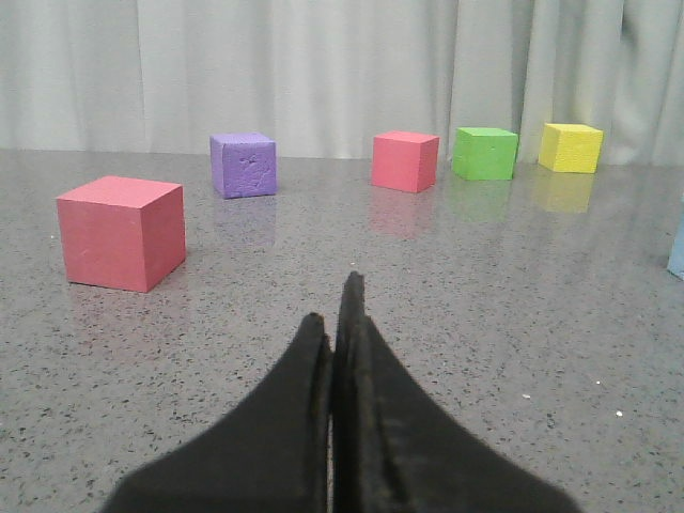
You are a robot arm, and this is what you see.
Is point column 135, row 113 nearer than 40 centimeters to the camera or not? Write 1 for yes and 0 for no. 0
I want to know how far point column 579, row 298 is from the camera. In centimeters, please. Approx. 37.5 centimeters
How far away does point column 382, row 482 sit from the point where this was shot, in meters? Approx. 0.063 meters
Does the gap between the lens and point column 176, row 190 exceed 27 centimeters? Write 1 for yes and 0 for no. 1
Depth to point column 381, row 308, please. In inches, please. Approx. 13.7 inches
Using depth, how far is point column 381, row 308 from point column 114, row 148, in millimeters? Approx. 568 millimeters
